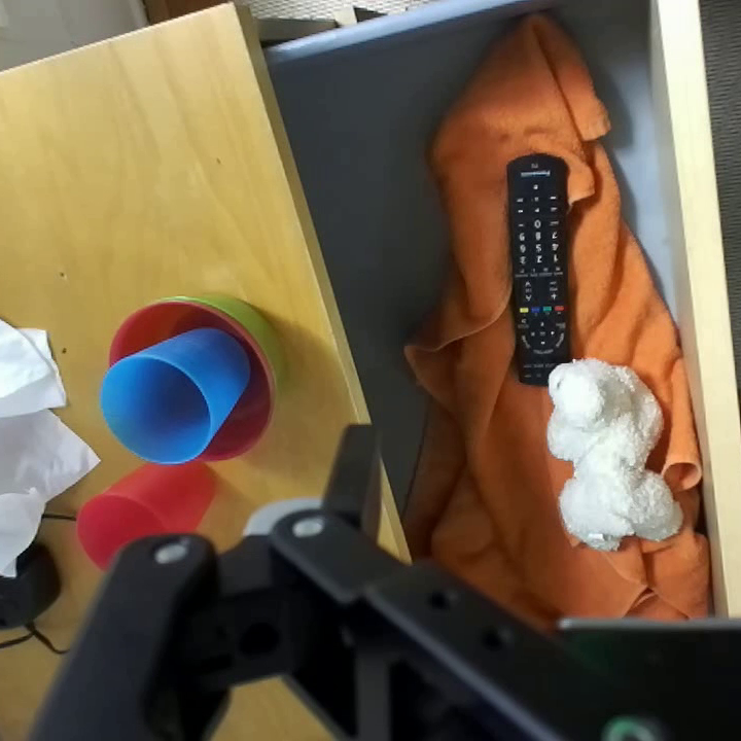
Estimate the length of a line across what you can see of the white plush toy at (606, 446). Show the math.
Real size ≈ 15.7 cm
Edge pixels: (589, 359), (625, 535)
Size in the image = √((625 − 589)² + (535 − 359)²) = 180 px
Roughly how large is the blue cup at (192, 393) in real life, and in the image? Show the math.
Real size ≈ 9.5 cm
Edge pixels: (110, 429), (249, 370)
Size in the image = √((249 − 110)² + (429 − 370)²) = 151 px
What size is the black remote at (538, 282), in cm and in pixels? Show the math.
Real size ≈ 20.9 cm
Edge pixels: (536, 154), (541, 385)
Size in the image = √((541 − 536)² + (385 − 154)²) = 231 px
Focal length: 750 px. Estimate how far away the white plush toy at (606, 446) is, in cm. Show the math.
Depth = focal length × real size ÷ size in the image = 750 × 15.7 ÷ 180 = 65.4 cm
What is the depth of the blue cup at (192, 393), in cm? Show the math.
Depth = focal length × real size ÷ size in the image = 750 × 9.5 ÷ 151 = 47.2 cm
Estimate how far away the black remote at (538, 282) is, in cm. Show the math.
Depth = focal length × real size ÷ size in the image = 750 × 20.9 ÷ 231 = 67.9 cm
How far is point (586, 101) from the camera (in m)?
0.625
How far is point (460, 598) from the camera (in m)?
0.092
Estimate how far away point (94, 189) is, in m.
0.532
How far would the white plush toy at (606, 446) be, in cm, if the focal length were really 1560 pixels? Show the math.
Depth = focal length × real size ÷ size in the image = 1560 × 15.7 ÷ 180 = 136.1 cm
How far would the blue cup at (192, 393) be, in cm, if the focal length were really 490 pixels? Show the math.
Depth = focal length × real size ÷ size in the image = 490 × 9.5 ÷ 151 = 30.8 cm
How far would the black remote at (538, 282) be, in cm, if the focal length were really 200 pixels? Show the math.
Depth = focal length × real size ÷ size in the image = 200 × 20.9 ÷ 231 = 18.1 cm
